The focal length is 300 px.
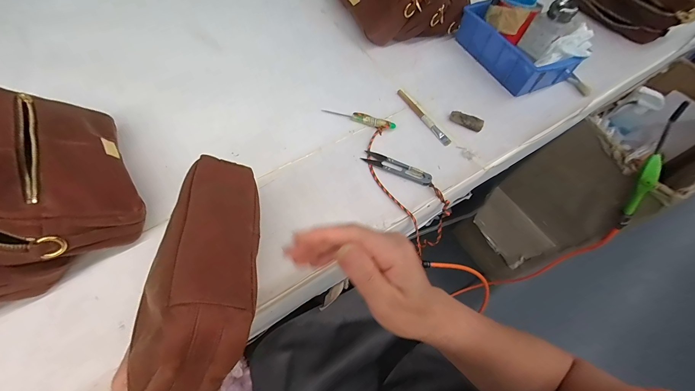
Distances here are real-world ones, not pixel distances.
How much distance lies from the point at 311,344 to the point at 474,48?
600mm

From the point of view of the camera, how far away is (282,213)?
402 millimetres

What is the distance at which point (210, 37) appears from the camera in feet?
1.850

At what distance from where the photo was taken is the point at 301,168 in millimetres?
428

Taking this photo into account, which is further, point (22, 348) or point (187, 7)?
point (187, 7)

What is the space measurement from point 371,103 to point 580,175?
0.572 meters

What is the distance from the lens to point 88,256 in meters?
0.350

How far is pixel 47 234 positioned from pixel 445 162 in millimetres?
462

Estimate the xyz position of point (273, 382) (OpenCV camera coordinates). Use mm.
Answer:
(-111, 281, 453)

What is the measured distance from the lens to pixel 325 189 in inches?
16.53

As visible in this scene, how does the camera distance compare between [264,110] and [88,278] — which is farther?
[264,110]

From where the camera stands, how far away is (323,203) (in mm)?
411

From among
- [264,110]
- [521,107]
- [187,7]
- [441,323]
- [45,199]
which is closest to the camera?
[441,323]

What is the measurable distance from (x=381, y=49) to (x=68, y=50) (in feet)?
1.778

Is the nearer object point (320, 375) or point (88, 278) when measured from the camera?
point (88, 278)

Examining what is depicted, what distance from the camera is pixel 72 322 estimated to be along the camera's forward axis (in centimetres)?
31.3

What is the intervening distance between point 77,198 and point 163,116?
190 millimetres

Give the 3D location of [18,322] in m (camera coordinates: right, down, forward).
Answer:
(-0.335, 0.129, 0.308)

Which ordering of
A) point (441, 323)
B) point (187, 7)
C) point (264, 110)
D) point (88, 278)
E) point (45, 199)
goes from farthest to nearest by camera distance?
point (187, 7) → point (264, 110) → point (88, 278) → point (45, 199) → point (441, 323)

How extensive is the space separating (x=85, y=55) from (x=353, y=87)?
0.452 m

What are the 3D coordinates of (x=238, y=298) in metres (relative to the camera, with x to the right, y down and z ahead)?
(-0.072, 0.068, 0.199)

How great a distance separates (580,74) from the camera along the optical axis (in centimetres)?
102.4

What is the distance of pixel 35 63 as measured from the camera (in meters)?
0.491
